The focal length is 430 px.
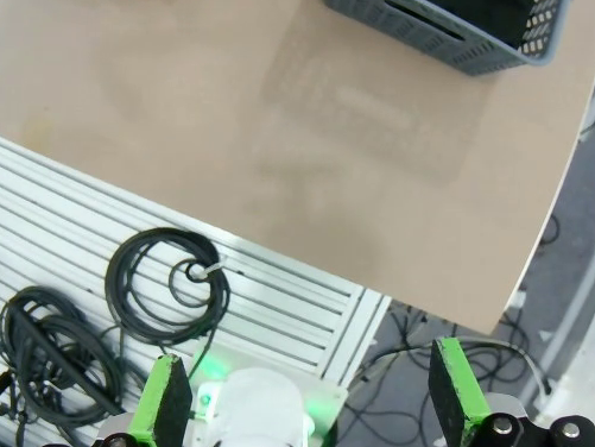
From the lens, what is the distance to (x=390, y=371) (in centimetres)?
145.7

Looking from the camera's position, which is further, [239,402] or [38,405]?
[38,405]

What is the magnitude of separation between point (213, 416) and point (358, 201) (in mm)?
343

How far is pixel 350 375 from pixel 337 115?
1.297 feet

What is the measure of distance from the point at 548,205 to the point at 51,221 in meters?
0.685

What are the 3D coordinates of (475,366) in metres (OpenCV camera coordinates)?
(0.656, 0.527, 1.448)

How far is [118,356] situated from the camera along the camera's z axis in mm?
607

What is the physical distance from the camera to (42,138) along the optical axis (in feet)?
1.415

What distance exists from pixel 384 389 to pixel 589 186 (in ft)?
3.624

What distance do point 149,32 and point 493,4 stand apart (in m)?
0.357

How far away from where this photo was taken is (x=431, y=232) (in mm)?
462

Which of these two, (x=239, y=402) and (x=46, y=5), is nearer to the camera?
(x=46, y=5)

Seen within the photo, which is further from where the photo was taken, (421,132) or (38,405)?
(38,405)

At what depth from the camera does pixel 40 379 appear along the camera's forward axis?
0.588 metres

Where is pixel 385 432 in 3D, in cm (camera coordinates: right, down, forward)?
(32.7, 79.1, 149.3)

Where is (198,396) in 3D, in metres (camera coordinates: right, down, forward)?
(-0.149, 0.253, 0.596)

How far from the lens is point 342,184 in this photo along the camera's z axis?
0.452 meters

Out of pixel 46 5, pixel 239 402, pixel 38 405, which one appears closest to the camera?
pixel 46 5

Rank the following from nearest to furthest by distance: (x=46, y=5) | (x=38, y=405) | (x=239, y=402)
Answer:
(x=46, y=5)
(x=239, y=402)
(x=38, y=405)

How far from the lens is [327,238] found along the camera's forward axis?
0.459 meters

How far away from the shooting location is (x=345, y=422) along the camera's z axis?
1.475m

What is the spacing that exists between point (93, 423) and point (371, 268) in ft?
1.720

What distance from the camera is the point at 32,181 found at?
22.57 inches
